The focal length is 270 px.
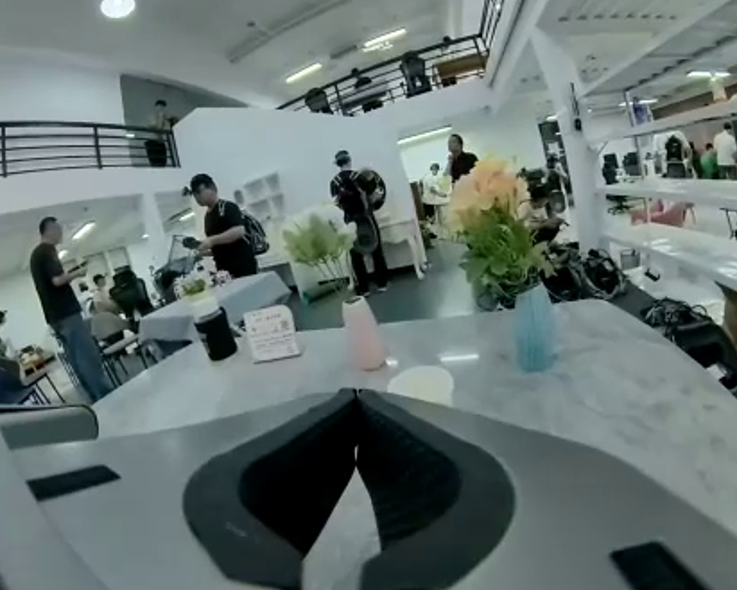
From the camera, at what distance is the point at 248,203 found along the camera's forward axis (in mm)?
3810

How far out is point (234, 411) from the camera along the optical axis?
444mm

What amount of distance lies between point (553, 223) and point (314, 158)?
3.145m

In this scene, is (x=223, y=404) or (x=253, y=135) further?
(x=253, y=135)

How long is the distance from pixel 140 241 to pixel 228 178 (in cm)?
212.3

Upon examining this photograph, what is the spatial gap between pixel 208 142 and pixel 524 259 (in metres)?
5.006

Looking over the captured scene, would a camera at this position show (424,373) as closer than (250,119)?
Yes

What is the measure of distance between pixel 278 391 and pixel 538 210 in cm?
311.4

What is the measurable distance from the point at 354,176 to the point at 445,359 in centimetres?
287.3

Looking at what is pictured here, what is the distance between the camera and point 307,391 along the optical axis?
46.4cm

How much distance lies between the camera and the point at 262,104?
5.711 meters

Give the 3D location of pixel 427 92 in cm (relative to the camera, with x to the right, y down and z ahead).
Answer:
(109.2, -356.4, 397.6)

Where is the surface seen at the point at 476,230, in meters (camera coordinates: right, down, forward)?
(0.141, -0.082, 0.335)

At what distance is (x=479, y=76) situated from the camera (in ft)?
12.190

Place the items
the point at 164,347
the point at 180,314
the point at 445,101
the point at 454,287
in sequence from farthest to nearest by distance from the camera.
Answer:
the point at 445,101
the point at 454,287
the point at 164,347
the point at 180,314

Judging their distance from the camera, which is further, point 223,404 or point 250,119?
point 250,119

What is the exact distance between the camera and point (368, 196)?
3.041 m

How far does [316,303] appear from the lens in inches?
138.96

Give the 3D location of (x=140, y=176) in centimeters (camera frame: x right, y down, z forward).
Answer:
(-377.2, -185.8, 337.3)

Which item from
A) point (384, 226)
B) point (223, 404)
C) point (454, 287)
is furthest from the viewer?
point (384, 226)

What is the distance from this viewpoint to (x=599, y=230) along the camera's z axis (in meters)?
2.118

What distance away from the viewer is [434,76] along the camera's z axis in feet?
13.003

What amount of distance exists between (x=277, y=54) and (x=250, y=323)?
738.1 centimetres
